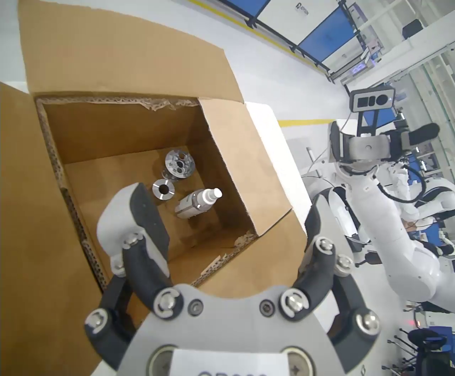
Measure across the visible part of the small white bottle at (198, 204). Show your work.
Actual span ≈ 3.8 cm
Opposite edges: (194, 191), (202, 213)
Span in pixels = √((202 − 194)² + (213 − 191)²) = 23 px
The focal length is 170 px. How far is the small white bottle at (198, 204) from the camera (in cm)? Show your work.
Depth = focal length × actual span / span in pixels = 170 × 3.8 / 23 = 28.1 cm
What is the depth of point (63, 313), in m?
0.110
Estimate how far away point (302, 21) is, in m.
2.671
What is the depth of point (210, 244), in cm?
30.4
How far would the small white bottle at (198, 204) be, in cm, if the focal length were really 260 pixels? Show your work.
Depth = focal length × actual span / span in pixels = 260 × 3.8 / 23 = 43.0 cm
